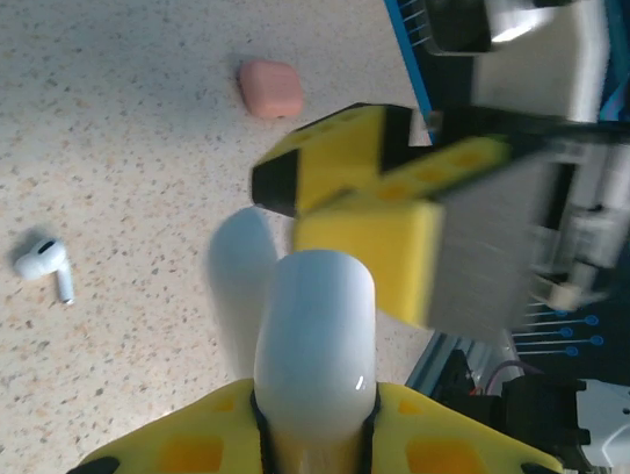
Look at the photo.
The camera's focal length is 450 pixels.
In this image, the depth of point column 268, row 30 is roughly 39.1 centimeters.
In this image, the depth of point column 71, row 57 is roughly 24.6 centimeters.
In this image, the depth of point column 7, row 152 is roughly 21.2 centimeters.
